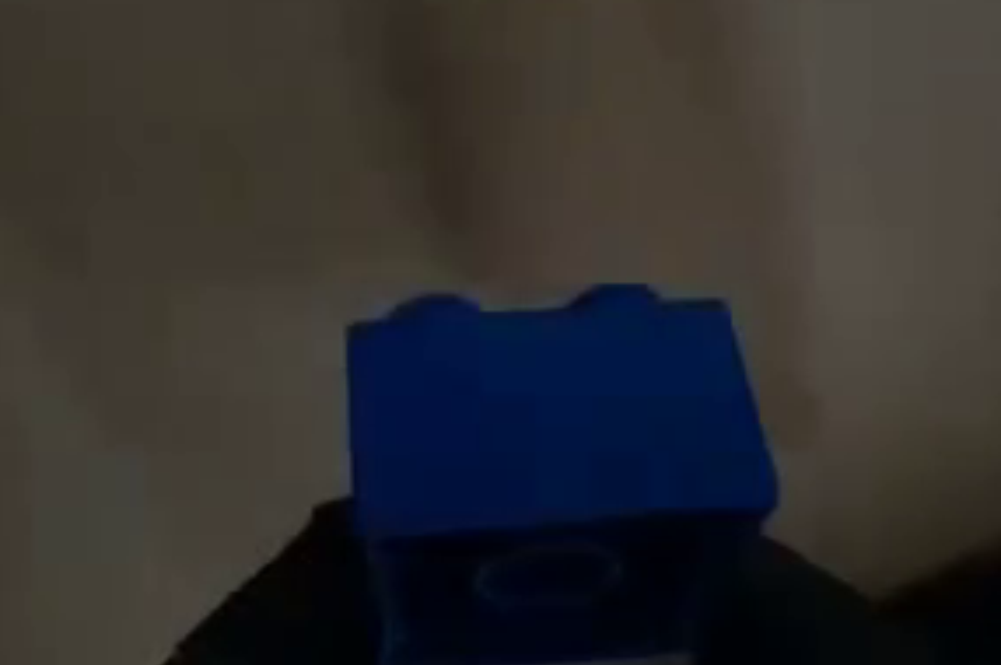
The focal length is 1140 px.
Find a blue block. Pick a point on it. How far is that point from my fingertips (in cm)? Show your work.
Where the fingertips would meet: pixel (544, 554), depth ≈ 10.9 cm
Blue block: pixel (551, 425), depth ≈ 9.0 cm
Ahead = object depth - fingertip depth = 9.0 - 10.9 = -1.9 cm
Right of the fingertips ≈ -0.1 cm
Down from the fingertips ≈ -1.3 cm
Distance = √(ahead² + right² + down²) = √((-1.9)² + (-0.1)² + (-1.3)²) = 2.3 cm
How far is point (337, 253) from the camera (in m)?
0.135
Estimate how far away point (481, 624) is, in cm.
10.1
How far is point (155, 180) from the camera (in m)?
0.127
